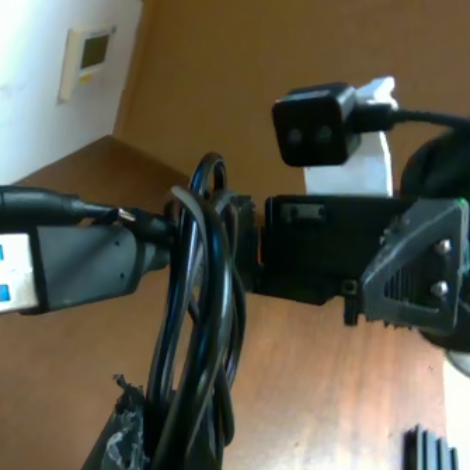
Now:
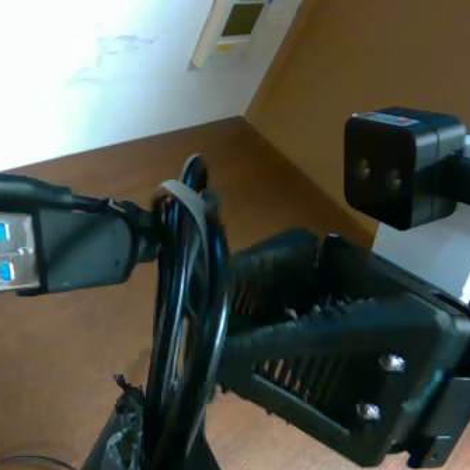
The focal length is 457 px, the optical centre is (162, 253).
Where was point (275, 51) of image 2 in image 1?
[126, 72]
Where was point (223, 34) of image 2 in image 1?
[82, 67]
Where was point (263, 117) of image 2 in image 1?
[129, 131]
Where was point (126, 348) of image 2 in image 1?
[86, 363]
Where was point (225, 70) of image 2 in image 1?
[88, 98]
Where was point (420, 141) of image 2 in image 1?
moved
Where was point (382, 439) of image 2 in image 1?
moved
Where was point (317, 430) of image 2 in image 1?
moved
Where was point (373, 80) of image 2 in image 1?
[215, 82]
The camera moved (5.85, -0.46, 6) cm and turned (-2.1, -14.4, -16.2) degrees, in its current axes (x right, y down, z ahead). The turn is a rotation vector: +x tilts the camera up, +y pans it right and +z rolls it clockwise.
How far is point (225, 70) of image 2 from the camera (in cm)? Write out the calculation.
In image 1: (88, 98)
Lens distortion: small
Corrected for the turn = (88, 98) rotated by (2.1, 14.4, 16.2) degrees = (251, 80)
Shift in x = 251 − 225 = 26 px
Pixels from centre = 251 − 162 = 89 px
Depth = (focal length × move right − pixels from centre × move ahead) ÷ shift = (457 × 5.85 − 89 × 6) ÷ 26 = (2673.45 − 534) ÷ 26 = 2139.45 ÷ 26 = 82.3 cm
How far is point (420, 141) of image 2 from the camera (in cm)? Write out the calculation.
In image 1: it moved, so can't triangulate
Depth by eye ≈ 16.1 cm
